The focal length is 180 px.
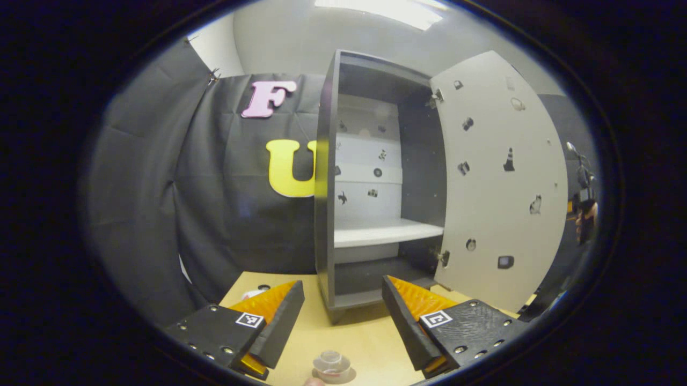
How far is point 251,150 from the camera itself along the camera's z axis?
30.17 inches

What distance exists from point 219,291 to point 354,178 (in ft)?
3.465

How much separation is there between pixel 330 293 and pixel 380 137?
717mm

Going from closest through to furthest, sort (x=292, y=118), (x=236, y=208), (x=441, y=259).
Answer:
(x=441, y=259), (x=236, y=208), (x=292, y=118)

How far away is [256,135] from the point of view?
0.778 m

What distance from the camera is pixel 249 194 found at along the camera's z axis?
2.473 feet

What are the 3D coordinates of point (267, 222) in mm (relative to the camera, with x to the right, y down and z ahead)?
(-370, 147, 772)

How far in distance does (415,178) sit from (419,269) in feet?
1.357

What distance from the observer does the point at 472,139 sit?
0.351 metres

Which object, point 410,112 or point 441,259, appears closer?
point 441,259

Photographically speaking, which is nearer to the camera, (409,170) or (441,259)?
(441,259)

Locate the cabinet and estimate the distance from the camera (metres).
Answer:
(326,182), 0.371 metres

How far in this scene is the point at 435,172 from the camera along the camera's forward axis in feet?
1.739

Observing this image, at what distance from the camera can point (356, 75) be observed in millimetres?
468

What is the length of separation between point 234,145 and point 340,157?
22.72 inches

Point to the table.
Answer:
(365,343)

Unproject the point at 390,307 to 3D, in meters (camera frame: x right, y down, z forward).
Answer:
(0.038, 0.099, 0.103)

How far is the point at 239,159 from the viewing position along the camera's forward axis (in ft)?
2.440

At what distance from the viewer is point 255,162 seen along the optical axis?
76.9cm

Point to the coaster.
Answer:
(343, 376)
